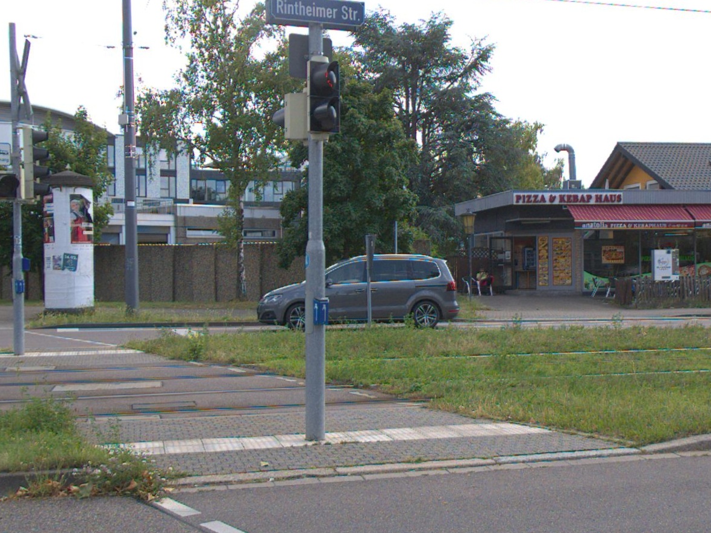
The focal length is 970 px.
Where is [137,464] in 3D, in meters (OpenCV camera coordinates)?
(-1.40, 1.22, 6.42)

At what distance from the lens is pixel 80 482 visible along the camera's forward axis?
6372mm

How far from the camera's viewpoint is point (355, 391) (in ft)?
37.0

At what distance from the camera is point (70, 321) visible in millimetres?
26130

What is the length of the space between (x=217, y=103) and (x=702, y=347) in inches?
957

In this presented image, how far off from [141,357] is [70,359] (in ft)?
3.55

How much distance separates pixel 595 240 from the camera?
4617 cm

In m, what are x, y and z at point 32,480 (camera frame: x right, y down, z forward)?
(-2.02, 1.28, 6.29)

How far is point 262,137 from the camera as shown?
36.5 meters

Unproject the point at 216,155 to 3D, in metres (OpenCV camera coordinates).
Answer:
(-4.98, -3.82, 35.49)

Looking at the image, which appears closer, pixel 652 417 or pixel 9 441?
pixel 9 441

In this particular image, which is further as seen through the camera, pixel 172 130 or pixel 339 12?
pixel 172 130

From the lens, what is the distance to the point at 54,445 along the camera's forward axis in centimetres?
685

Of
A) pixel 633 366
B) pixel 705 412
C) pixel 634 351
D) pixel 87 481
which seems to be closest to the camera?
pixel 87 481

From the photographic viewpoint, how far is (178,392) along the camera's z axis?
11734 millimetres

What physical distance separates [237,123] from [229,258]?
716 cm

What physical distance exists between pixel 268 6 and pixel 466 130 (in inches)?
2172

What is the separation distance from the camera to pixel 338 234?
3339cm

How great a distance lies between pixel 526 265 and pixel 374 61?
3139cm

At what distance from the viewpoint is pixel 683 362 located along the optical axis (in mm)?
13951

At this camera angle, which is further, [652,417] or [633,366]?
[633,366]

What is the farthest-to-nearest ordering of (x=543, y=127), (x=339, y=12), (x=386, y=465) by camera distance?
(x=543, y=127), (x=339, y=12), (x=386, y=465)

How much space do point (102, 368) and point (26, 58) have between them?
5247 mm
